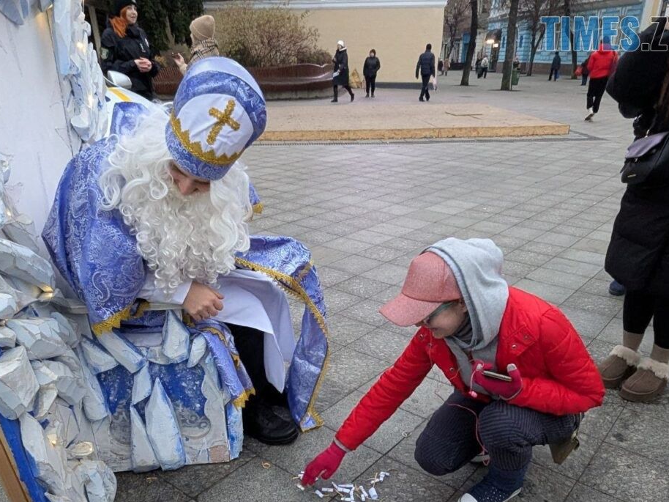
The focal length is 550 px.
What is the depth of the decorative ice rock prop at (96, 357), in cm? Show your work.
Edge pixels: (82, 338), (110, 370)
Actual size ≈ 14.4 cm
Size in pixels = √((110 − 82)² + (370 − 338)²) = 43 px
Depth = focal length × actual size / size in pixels = 550 × 14.4 / 43 = 184.2 cm
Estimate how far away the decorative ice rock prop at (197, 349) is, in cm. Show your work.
Edge pixels: (200, 334), (194, 366)
Actual size ≈ 11.3 cm
Size in pixels = √((200 − 194)² + (366 − 334)²) = 33 px
Depth = focal length × actual size / size in pixels = 550 × 11.3 / 33 = 188.3 cm
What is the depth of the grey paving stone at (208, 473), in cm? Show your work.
Edge pixels: (163, 480), (253, 443)
Actual size ≈ 36.5 cm
Size in pixels = √((253 − 163)² + (480 − 443)²) = 97 px
Depth = focal length × actual size / size in pixels = 550 × 36.5 / 97 = 207.0 cm
